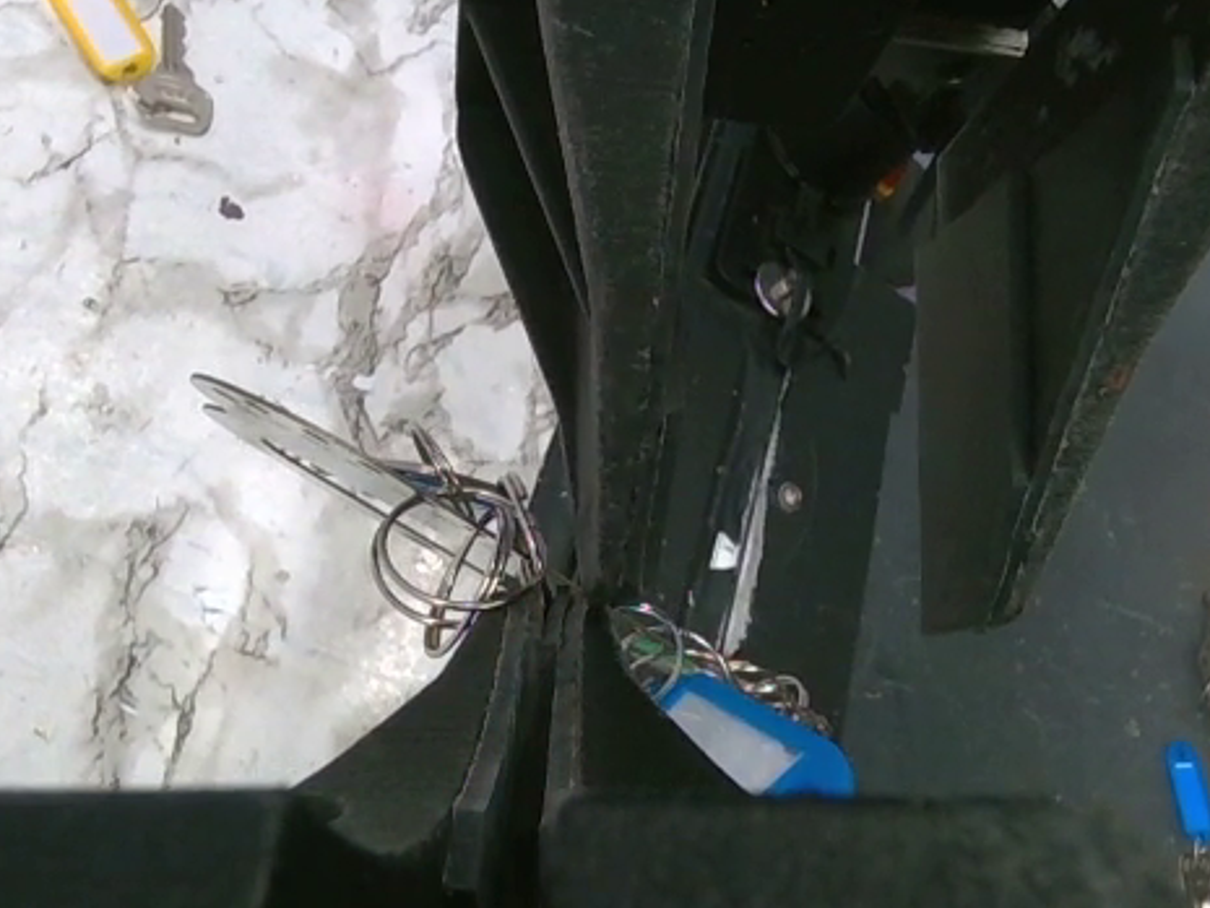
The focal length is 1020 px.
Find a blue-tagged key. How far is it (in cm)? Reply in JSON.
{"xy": [1198, 820], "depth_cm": 49.1}
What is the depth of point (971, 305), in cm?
14.4
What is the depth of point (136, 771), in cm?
29.3
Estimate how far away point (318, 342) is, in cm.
35.9
